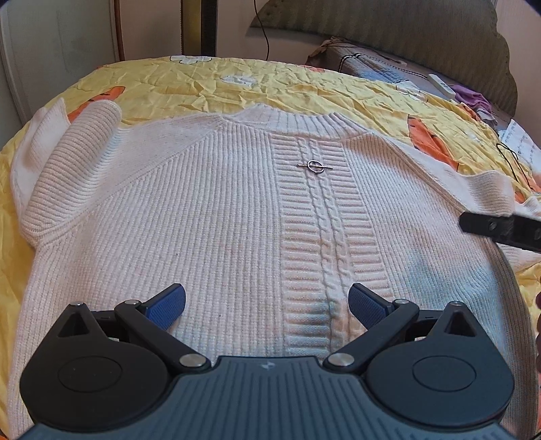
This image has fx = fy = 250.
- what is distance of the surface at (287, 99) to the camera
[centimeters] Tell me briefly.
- Around 36.6 cm.
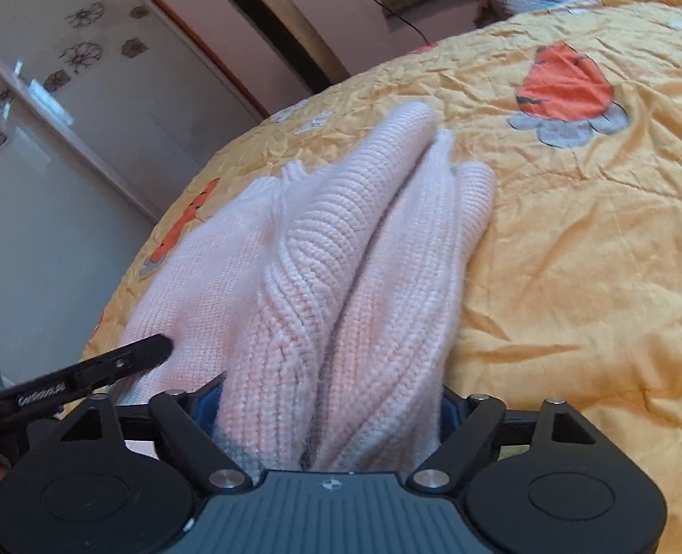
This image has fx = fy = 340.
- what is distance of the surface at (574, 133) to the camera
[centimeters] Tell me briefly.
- Around 18.5 cm.
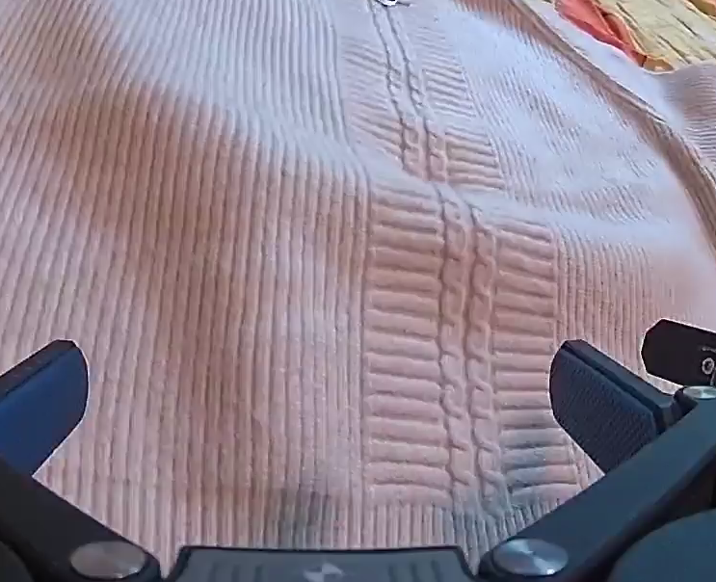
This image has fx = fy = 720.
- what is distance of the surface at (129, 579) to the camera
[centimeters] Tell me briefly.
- Around 6.1 cm.
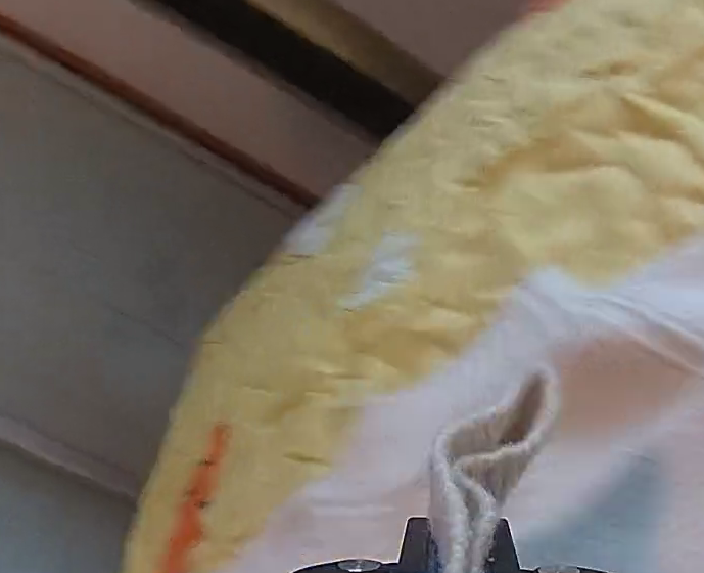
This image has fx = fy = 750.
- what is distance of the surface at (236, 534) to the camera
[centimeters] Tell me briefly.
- Around 50.3 cm.
